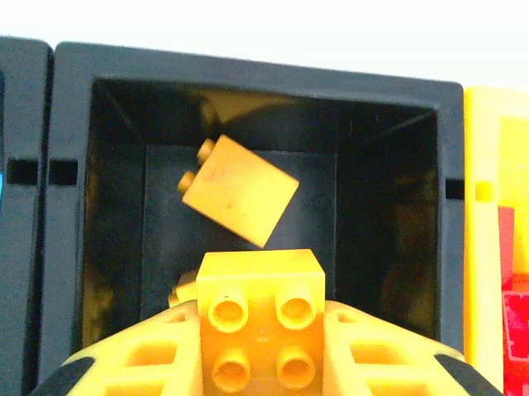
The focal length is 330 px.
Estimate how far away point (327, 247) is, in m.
0.171
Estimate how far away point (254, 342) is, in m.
0.078
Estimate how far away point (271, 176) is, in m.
0.135
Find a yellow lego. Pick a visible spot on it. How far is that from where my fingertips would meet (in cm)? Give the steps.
Where the fingertips would meet: at (262, 321), depth ≈ 9.3 cm
Yellow lego: at (237, 189), depth ≈ 13.2 cm
Forward = object depth − fingertip depth = 13.2 − 9.3 = 3.9 cm
Right of the fingertips ≈ -1.0 cm
Down from the fingertips ≈ -3.9 cm
Straight-line distance = √(forward² + right² + down²) = √(3.9² + (-1.0)² + (-3.9)²) = 5.6 cm
